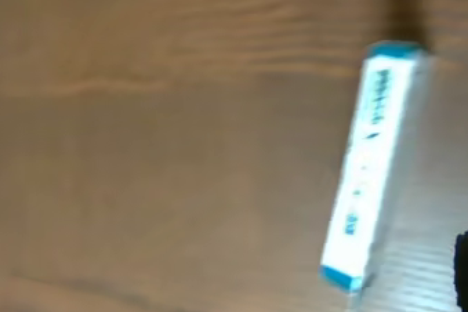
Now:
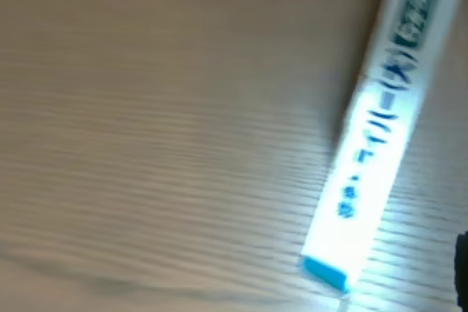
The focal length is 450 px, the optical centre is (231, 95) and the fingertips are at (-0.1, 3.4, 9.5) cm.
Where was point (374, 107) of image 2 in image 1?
[359, 163]
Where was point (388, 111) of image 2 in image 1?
[369, 165]
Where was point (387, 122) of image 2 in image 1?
[369, 172]
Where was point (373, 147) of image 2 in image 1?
[362, 188]
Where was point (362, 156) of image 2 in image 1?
[356, 194]
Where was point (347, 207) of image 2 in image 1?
[350, 227]
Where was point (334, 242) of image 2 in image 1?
[344, 253]
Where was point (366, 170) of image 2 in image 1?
[359, 202]
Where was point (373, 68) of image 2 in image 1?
[355, 138]
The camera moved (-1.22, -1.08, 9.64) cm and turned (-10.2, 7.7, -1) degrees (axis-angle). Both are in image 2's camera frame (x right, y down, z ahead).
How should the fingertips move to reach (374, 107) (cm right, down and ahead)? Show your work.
Match in image 1: (359, 163)
Lens distortion: small
Without the rotation = (359, 163) rotated by (10.2, -7.7, 1) degrees = (294, 83)
Shift in x = 294 - 374 = -80 px
Pixels from centre = 294 - 231 = 63 px
Depth = (focal length × move right - pixels from centre × move ahead) / shift = (450 × (-1.22) - 63 × 9.64) / (-80) = (-549 - 607.32) / (-80) = -1156.32 / (-80) = 14.5 cm
Right of the camera = (x - centre x) × depth / focal length = (374 - 231) × 14.5 / 450 = 4.6 cm
Down from the camera = (y - centre y) × depth / focal length = (107 - 95) × 14.5 / 450 = 0.4 cm
Offset = (right, down, depth) - fingertips = (4.6, 0.4, 14.5) - (-0.1, 3.4, 9.5) = (4.7, -3.0, 5.0) cm
Between the fingers? no
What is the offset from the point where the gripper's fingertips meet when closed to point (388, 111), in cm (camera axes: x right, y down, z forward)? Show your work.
Match in image 1: (369, 165)
Lens distortion: small
Without the rotation = (369, 165) rotated by (10.2, -7.7, 1) degrees = (303, 85)
Shift in x = 303 - 388 = -85 px
Pixels from centre = 303 - 231 = 72 px
Depth = (focal length × move right - pixels from centre × move ahead) / shift = (450 × (-1.22) - 72 × 9.64) / (-85) = (-549 - 694.08) / (-85) = -1243.08 / (-85) = 14.6 cm
Right of the camera = (x - centre x) × depth / focal length = (388 - 231) × 14.6 / 450 = 5.1 cm
Down from the camera = (y - centre y) × depth / focal length = (111 - 95) × 14.6 / 450 = 0.5 cm
Offset = (right, down, depth) - fingertips = (5.1, 0.5, 14.6) - (-0.1, 3.4, 9.5) = (5.2, -2.9, 5.1) cm
Between the fingers? no
